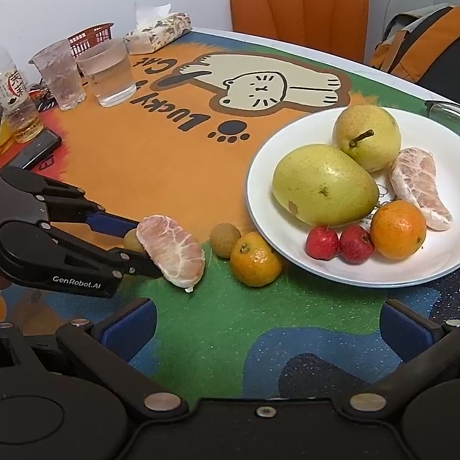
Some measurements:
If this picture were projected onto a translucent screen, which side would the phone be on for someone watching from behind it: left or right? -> right
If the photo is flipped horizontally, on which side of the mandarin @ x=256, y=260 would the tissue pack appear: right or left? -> right
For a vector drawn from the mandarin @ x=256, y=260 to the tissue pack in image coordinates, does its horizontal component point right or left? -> left
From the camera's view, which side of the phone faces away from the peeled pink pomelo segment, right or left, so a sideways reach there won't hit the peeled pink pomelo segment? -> left
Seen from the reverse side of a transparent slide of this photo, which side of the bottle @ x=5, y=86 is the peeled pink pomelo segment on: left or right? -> left
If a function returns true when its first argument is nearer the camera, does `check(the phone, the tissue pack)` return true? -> yes
